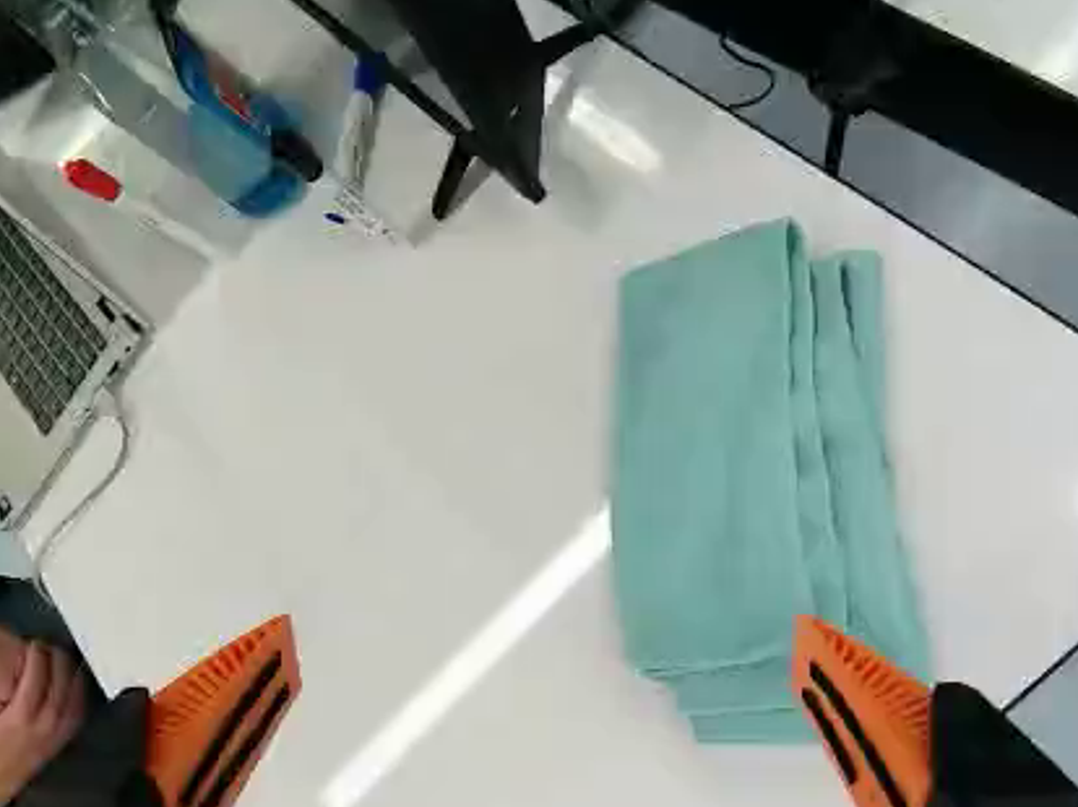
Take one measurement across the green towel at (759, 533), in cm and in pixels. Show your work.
Actual size ≈ 25.7 cm
Edges: (724, 237), (785, 741)
Size in pixels = sqrt((785 - 724)^2 + (741 - 237)^2) = 508 px
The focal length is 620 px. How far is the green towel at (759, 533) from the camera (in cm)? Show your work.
Distance = focal length * actual size / size in pixels = 620 * 25.7 / 508 = 31.4 cm
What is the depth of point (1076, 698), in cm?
89.8
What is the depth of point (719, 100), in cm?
38.1
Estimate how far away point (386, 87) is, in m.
0.456
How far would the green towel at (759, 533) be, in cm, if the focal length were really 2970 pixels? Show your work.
Distance = focal length * actual size / size in pixels = 2970 * 25.7 / 508 = 150.3 cm
